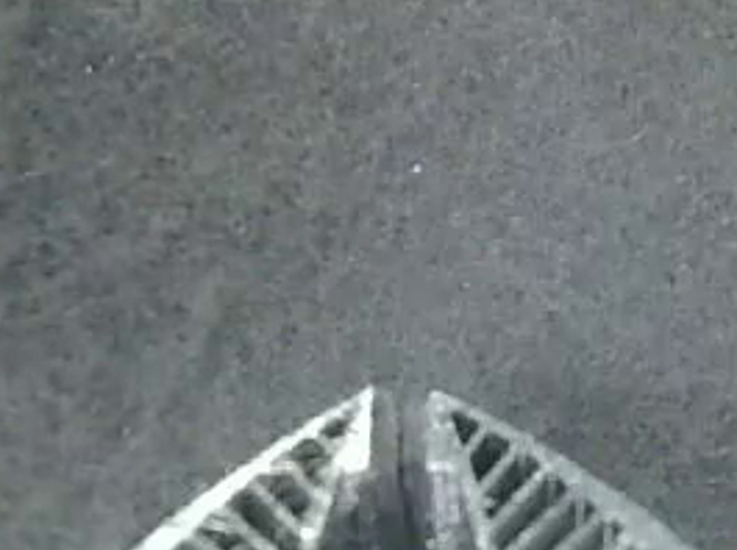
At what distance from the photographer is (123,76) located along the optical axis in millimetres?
159

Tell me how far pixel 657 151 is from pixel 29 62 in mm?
80

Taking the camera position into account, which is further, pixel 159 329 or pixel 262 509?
pixel 159 329

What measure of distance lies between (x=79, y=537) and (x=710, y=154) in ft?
0.301

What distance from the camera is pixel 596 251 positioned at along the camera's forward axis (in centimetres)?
16.0

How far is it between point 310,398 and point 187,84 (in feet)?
0.137

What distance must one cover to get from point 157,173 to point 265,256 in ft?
0.054

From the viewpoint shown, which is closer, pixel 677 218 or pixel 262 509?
pixel 262 509

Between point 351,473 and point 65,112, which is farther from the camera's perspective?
point 65,112

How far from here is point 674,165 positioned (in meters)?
0.163

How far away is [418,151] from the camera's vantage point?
6.32 inches

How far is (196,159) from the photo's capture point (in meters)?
0.158

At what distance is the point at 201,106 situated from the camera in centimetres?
15.9

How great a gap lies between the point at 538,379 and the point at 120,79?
0.063 m

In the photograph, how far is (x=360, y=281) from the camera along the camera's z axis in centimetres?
15.7

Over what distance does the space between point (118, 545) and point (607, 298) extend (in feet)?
0.216

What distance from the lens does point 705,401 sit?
15.8cm

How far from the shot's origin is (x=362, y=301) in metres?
0.157

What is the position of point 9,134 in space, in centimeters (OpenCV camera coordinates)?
(-4.3, -1.7, 15.7)

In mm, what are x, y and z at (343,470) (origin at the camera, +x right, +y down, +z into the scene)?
(-2, 18, 118)

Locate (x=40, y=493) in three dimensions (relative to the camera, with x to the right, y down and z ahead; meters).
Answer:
(-0.037, 0.025, 0.150)
